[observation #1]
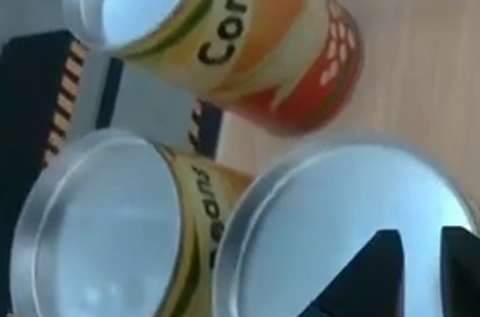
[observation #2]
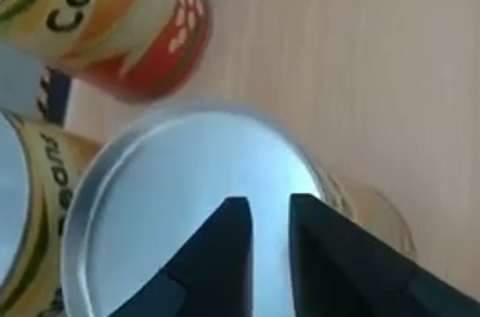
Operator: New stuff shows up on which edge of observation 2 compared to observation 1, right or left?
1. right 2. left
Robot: 1
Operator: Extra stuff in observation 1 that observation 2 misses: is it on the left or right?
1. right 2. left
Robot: 2
